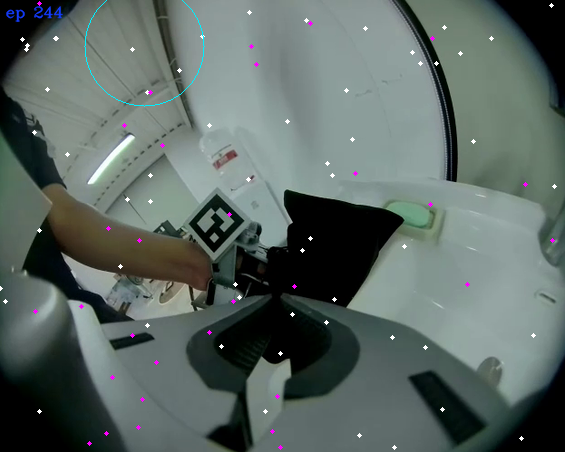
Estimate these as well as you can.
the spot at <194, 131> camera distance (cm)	271.2
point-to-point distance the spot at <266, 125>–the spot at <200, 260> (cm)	64.2
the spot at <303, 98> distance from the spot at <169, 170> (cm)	409.6
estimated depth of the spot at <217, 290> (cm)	14.5
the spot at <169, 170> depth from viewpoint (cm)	282.8
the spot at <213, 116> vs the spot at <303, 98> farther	spot at <213, 116>
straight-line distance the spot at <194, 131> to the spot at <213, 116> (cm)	262.8
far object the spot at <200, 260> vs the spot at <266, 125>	spot at <266, 125>
